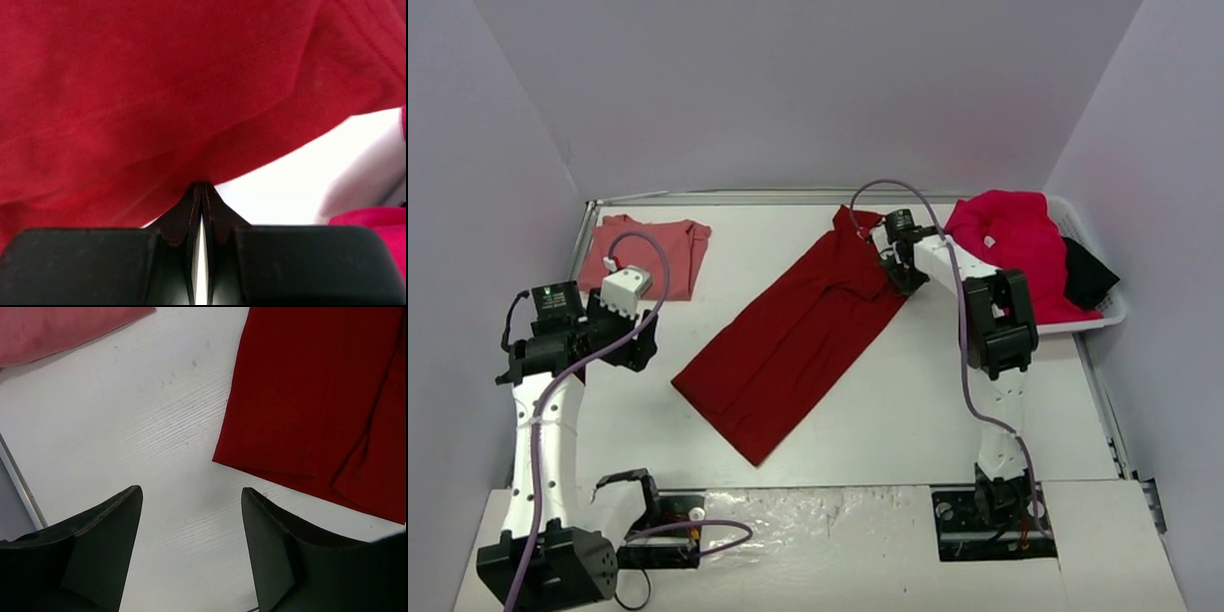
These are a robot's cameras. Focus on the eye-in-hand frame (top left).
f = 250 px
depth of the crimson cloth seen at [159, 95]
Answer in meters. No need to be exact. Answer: about 0.11 m
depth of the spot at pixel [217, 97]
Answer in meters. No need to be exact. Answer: about 0.12 m
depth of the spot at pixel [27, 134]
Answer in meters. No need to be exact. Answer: about 0.10 m
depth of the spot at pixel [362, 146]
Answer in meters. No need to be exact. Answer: about 0.17 m
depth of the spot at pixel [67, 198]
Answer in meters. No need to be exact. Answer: about 0.12 m
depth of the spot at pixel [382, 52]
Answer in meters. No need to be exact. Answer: about 0.12 m
